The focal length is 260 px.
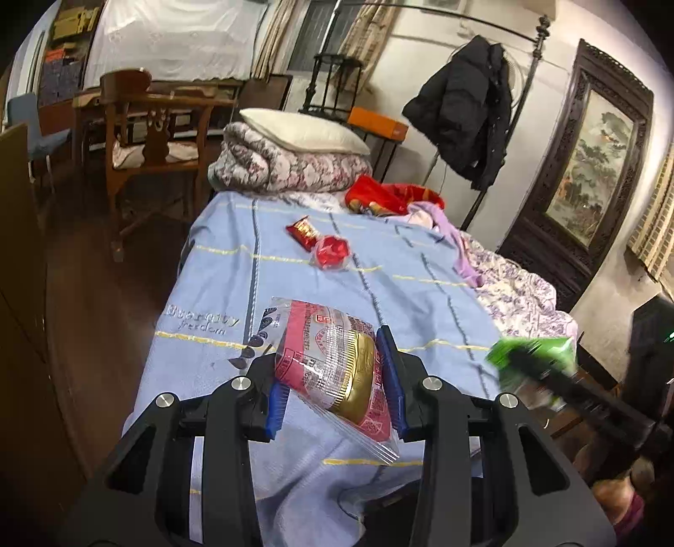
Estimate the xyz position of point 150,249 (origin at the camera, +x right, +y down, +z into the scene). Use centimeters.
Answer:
(-86.5, -9.0, 97.0)

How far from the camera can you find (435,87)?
782mm

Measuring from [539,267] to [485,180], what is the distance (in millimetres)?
583

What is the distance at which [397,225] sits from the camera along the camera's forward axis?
622 millimetres

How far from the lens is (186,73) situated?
182.5 cm

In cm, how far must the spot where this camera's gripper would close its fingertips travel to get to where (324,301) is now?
20.3

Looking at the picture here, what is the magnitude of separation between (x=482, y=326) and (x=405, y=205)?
0.821m

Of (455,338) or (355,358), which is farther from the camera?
(455,338)

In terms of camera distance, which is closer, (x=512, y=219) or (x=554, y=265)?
(x=554, y=265)

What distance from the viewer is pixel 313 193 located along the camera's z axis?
1.143 m

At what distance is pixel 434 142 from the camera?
2.953 ft

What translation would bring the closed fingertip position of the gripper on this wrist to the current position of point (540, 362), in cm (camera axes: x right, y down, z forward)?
(15.6, 3.7, 1.5)

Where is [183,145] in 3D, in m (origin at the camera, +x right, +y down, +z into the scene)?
(-0.705, -0.565, 0.934)

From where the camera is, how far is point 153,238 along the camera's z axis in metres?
1.030

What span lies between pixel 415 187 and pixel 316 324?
1210 mm

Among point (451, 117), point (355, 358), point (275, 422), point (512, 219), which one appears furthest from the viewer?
point (512, 219)

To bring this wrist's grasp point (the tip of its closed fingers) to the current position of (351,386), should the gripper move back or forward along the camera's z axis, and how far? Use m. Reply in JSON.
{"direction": "back", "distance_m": 0.040}

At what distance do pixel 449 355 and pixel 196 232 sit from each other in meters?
0.429

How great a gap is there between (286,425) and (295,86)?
2.725 metres

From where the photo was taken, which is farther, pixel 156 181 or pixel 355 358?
pixel 156 181

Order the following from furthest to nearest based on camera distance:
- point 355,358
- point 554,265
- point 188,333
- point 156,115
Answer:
1. point 554,265
2. point 156,115
3. point 188,333
4. point 355,358

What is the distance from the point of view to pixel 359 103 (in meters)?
1.747

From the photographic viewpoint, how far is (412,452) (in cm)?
18.9

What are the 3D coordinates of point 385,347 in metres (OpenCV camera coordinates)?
(0.020, 0.033, 0.105)

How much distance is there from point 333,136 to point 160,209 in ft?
3.149

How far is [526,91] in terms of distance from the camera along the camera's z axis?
862 millimetres

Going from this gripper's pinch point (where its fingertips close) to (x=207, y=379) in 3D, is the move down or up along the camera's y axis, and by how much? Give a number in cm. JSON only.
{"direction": "down", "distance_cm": 6.6}
